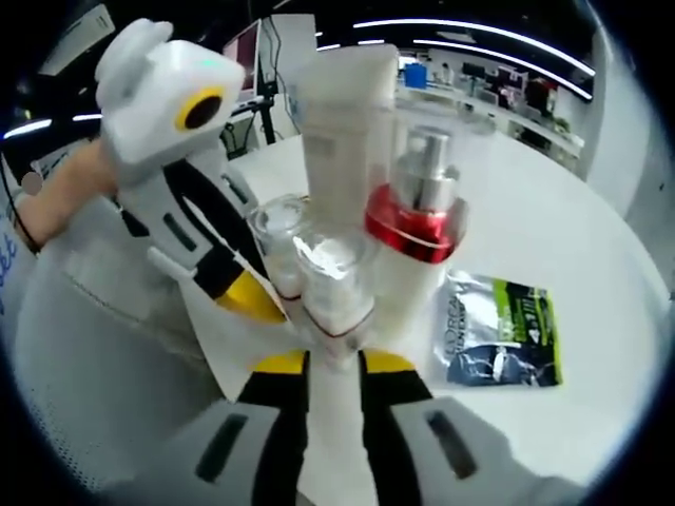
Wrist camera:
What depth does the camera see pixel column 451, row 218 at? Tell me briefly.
The depth is 7.0 centimetres.
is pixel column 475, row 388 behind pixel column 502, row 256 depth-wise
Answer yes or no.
No.
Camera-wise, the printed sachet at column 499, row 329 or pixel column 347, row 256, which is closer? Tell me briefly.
Closer: pixel column 347, row 256
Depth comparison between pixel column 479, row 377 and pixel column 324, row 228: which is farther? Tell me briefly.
It would be pixel column 479, row 377.
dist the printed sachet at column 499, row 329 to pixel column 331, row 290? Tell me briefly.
Best guess: 17.9 centimetres.
